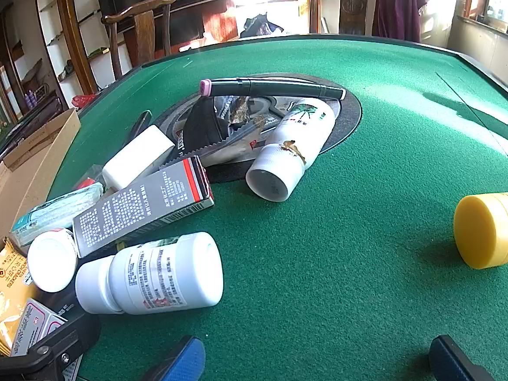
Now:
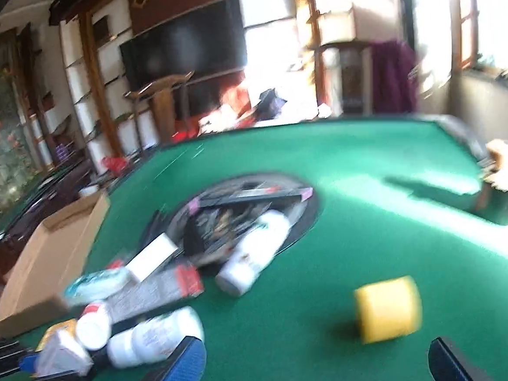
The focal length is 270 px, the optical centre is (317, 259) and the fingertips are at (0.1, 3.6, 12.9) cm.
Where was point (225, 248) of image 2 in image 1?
[250, 141]
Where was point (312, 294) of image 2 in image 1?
[382, 204]
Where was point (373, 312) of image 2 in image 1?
[494, 226]
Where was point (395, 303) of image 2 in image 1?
out of view
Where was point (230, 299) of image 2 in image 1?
[266, 206]
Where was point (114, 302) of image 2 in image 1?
[82, 223]
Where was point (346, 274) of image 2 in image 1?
[416, 184]
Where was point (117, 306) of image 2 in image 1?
[88, 228]
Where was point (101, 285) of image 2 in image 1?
[65, 207]
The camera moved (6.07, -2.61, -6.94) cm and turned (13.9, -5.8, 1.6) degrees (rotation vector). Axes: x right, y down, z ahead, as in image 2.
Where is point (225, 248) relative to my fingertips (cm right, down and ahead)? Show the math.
In image 1: (250, 141)
Lens distortion: noticeable, but triangulation still works here
With the camera's turn undone = (250, 141) rotated by (-13.9, 5.8, -1.6) degrees = (280, 216)
Parallax in x = 280 - 225 = 55 px
Pixels from centre = 280 - 317 = -37 px
Depth = (focal length * move right - pixels from centre * move ahead) / parallax = (270 * 6.07 - (-37) * (-6.94)) / 55 = (1638.9 - 256.78) / 55 = 1382.12 / 55 = 25.1 cm
Right of the camera: about -8.9 cm
Down from the camera: about -1.1 cm
Offset = (right, down, depth) - fingertips = (-8.9, -1.1, 25.1) - (0.1, 3.6, 12.9) = (-9.0, -4.7, 12.2) cm
Between the fingers? no
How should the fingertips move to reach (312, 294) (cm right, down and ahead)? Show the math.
In image 1: (382, 204)
Lens distortion: small
With the camera's turn undone = (382, 204) rotated by (-13.9, 5.8, -1.6) degrees = (410, 267)
Parallax in x = 410 - 312 = 98 px
Pixels from centre = 410 - 317 = 93 px
Depth = (focal length * move right - pixels from centre * move ahead) / parallax = (270 * 6.07 - 93 * (-6.94)) / 98 = (1638.9 - (-645.42)) / 98 = 2284.32 / 98 = 23.3 cm
Right of the camera = (x - centre x) * depth / focal length = (312 - 317) * 23.3 / 270 = -0.4 cm
Down from the camera = (y - centre y) * depth / focal length = (294 - 259) * 23.3 / 270 = 3.0 cm
Offset = (right, down, depth) - fingertips = (-0.4, 3.0, 23.3) - (0.1, 3.6, 12.9) = (-0.5, -0.6, 10.4) cm
Between the fingers? no
